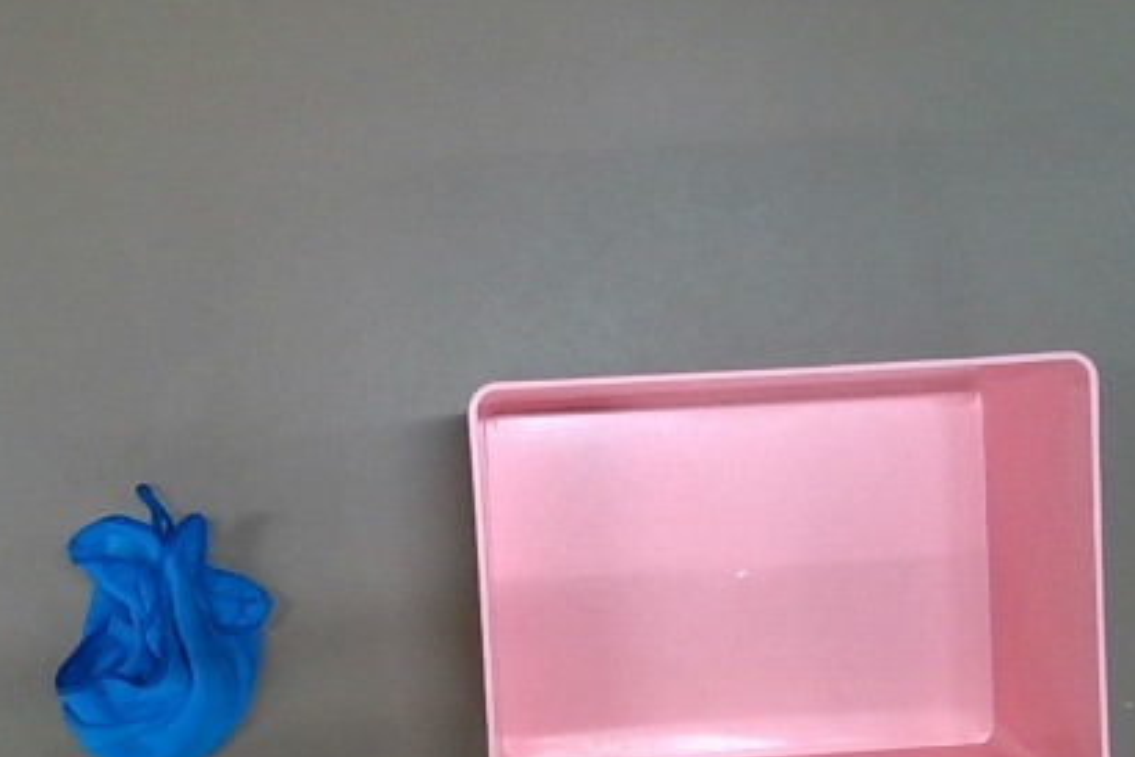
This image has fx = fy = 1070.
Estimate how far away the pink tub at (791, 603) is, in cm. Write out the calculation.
Physical size ≈ 33.3 cm
Edges: (485, 618), (1100, 586)
Apparent size = √((1100 - 485)² + (618 - 586)²) = 616 px
Depth = focal length · physical size / apparent size = 1070 · 33.3 / 616 = 57.8 cm
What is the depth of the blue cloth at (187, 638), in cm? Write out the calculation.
Physical size ≈ 10.2 cm
Edges: (83, 628), (259, 646)
Apparent size = √((259 - 83)² + (646 - 628)²) = 177 px
Depth = focal length · physical size / apparent size = 1070 · 10.2 / 177 = 61.7 cm
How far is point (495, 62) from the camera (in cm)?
62.6
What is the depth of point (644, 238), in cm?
63.1
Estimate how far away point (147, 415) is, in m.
0.64
